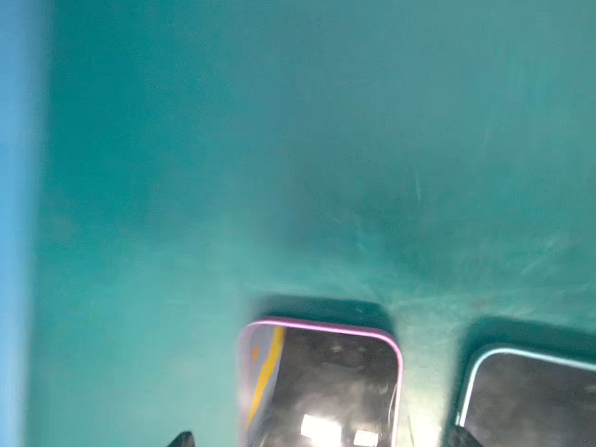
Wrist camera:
Operator: If something is placed just right of the pale-rimmed phone located at 558,420 in the picture, is it on the side of the pale-rimmed phone located at 558,420 that faces the pink-rimmed phone located at 318,416?
Robot: no
Operator: For a narrow frame that holds only half the photo, right or left, which half should go in so the pale-rimmed phone located at 558,420 is excluded?
Robot: left
